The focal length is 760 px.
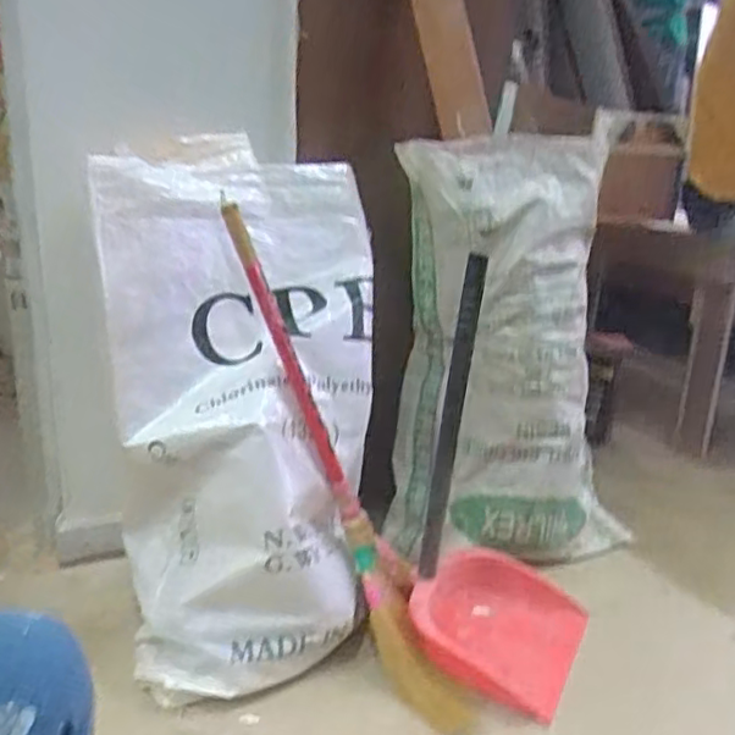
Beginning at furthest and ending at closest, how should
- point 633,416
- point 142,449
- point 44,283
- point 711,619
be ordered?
point 633,416, point 711,619, point 44,283, point 142,449

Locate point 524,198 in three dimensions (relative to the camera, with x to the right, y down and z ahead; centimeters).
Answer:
(25.7, -27.7, 124.8)

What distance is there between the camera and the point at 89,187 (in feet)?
3.359

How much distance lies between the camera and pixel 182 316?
1097 mm

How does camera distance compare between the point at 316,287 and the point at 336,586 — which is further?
the point at 316,287

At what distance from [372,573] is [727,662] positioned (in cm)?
56.6

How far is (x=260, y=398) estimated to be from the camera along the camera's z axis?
3.472ft

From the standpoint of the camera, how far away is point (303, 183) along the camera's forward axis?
1.191 meters

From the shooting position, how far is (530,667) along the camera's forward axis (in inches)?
48.01

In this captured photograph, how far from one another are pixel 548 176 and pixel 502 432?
436 millimetres

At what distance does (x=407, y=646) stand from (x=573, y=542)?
1.454 ft

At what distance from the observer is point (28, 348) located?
4.025 ft

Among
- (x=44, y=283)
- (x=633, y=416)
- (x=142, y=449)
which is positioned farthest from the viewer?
(x=633, y=416)

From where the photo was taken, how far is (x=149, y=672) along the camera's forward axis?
1047 millimetres

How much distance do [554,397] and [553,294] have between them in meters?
0.178

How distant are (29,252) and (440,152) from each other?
2.113 feet

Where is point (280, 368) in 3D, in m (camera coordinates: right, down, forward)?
(-0.124, 0.001, 1.084)

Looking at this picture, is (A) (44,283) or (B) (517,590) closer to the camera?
(A) (44,283)

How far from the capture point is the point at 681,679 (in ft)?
3.704

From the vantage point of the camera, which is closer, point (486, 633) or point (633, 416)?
point (486, 633)

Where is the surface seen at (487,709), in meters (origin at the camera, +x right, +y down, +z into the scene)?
(0.161, 0.459, 1.021)

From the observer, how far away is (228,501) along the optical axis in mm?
1046

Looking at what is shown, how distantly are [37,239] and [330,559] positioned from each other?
0.632 metres
